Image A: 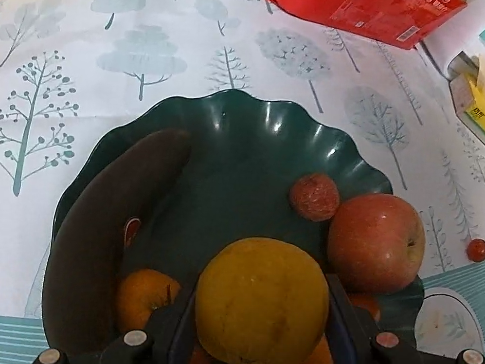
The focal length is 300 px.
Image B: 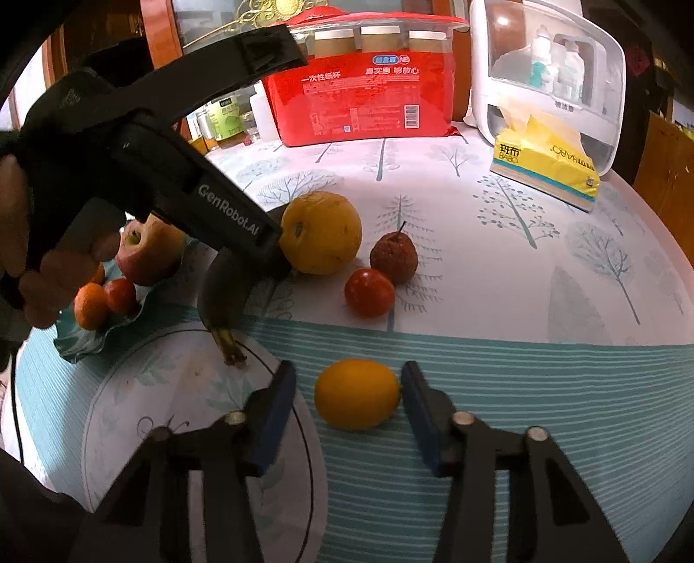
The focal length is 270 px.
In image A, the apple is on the right.
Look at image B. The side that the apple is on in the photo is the left.
